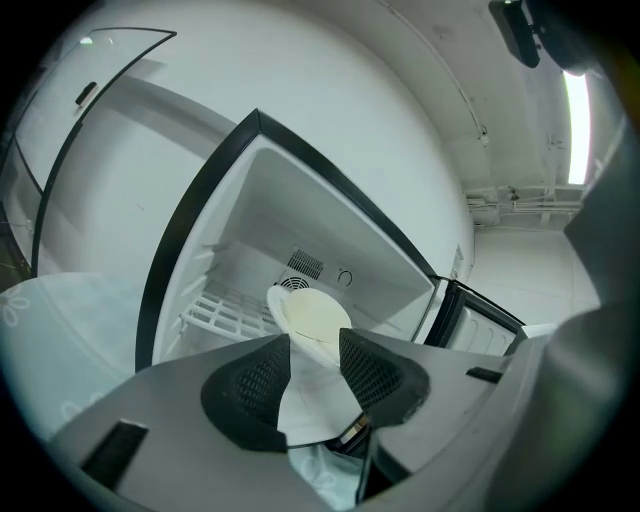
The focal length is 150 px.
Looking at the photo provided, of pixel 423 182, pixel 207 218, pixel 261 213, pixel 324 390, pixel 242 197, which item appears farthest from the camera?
pixel 423 182

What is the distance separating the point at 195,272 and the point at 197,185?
8.9 centimetres

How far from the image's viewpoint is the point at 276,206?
0.789 ft

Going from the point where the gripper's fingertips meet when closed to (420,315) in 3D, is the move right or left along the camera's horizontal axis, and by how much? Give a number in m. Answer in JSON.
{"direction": "right", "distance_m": 0.195}

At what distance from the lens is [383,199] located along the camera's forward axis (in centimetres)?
82.3

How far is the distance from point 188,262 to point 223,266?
201 mm

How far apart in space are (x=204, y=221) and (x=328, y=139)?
76.5 cm

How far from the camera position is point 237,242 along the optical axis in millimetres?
293

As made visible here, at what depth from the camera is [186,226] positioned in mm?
95

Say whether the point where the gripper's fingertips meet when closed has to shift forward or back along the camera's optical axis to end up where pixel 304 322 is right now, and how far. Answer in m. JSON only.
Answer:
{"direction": "forward", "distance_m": 0.028}

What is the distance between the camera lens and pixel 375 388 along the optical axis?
7.0 centimetres

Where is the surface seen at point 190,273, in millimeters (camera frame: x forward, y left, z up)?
(118, 124, -17)

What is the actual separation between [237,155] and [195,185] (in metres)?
0.042

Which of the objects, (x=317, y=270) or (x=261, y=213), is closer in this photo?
(x=261, y=213)

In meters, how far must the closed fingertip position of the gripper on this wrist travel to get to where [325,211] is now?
0.134

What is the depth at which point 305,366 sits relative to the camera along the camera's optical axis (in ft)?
1.307

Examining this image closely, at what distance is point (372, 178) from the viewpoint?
30.29 inches

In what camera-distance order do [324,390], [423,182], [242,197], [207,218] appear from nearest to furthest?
[207,218] < [242,197] < [324,390] < [423,182]

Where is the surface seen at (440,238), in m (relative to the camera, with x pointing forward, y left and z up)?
(1.225, -1.155, 0.171)

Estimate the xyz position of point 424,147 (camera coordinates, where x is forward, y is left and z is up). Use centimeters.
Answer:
(100.1, -91.7, 96.0)

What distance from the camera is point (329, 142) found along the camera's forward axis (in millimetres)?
632

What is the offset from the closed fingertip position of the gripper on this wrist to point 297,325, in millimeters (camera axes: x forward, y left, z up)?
(24, 29, -12)

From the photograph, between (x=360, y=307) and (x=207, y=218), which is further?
(x=360, y=307)

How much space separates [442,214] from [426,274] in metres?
1.453

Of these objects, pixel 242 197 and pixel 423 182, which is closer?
pixel 242 197

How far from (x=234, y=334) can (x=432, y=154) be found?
181.8 cm

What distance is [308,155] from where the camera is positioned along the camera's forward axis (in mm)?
129
